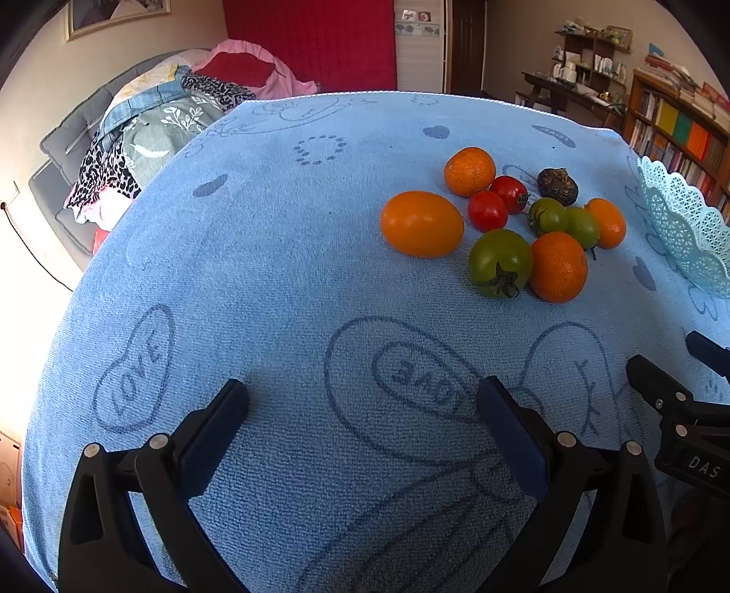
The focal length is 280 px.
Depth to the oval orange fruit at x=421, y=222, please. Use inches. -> Looks like 5.1 in.
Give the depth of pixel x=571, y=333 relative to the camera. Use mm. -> 121 mm.
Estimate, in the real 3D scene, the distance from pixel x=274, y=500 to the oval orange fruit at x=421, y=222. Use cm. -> The distance is about 13.8 cm.
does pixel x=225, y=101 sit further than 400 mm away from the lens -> yes
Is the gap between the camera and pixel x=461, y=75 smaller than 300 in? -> yes
